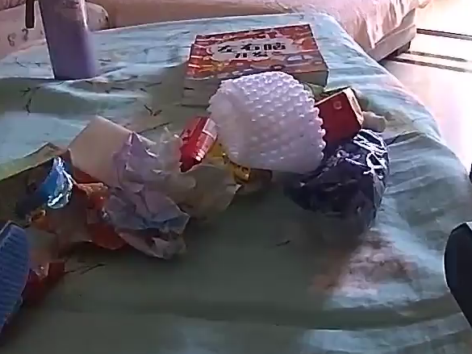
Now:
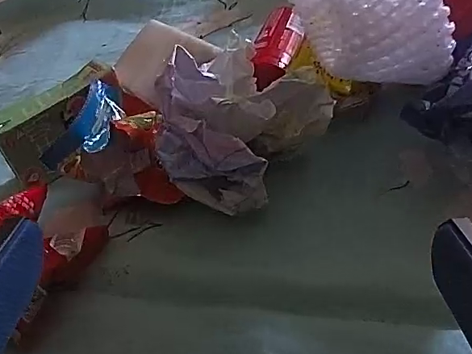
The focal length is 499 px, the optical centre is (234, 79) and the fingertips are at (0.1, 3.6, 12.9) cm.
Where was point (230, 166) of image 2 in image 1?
[163, 218]
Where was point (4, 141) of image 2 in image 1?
out of view
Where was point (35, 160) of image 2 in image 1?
[4, 212]
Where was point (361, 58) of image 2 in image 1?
[256, 150]
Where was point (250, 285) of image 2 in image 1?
[174, 301]
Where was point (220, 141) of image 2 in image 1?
[157, 200]
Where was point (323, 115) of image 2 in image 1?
[229, 192]
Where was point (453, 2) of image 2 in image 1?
[326, 116]
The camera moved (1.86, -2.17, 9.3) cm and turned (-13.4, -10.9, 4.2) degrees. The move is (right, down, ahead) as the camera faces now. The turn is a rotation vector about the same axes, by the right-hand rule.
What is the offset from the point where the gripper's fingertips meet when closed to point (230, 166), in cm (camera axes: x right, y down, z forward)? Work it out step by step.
Same point in image 1: (163, 218)
Lens distortion: too large to triangulate
Depth by eye ≈ 20.4 cm
Right of the camera = (x − centre x) × depth ÷ focal length = (230 − 234) × 20.4 ÷ 499 = -0.2 cm
Down from the camera = (y − centre y) × depth ÷ focal length = (166 − 79) × 20.4 ÷ 499 = 3.6 cm
From the fingertips = (right, down, depth) − fingertips = (-0.2, 3.6, 20.4) − (0.1, 3.6, 12.9) = (-0.3, 0.0, 7.5) cm
Between the fingers? no
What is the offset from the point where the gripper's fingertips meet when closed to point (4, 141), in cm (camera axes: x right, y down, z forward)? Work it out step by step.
Same point in image 1: out of view, so can't triangulate
Depth by eye ≈ 26.4 cm
Right of the camera ≈ -13.3 cm
Down from the camera ≈ 3.5 cm
From the fingertips = (right, down, depth) − fingertips = (-13.3, 3.5, 26.4) − (0.1, 3.6, 12.9) = (-13.4, -0.1, 13.5) cm
Between the fingers? no
